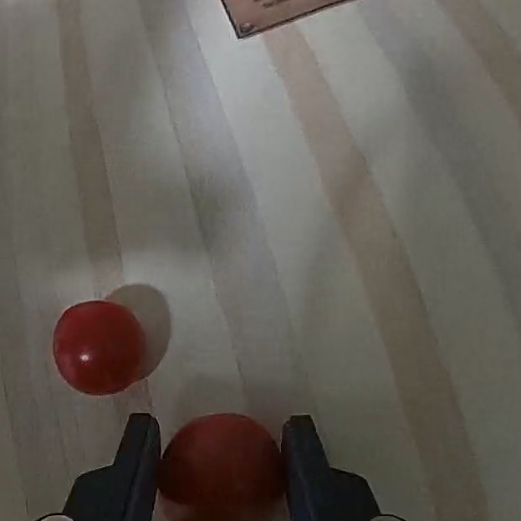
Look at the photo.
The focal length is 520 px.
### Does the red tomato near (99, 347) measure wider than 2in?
no

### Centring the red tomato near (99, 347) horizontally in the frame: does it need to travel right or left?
right

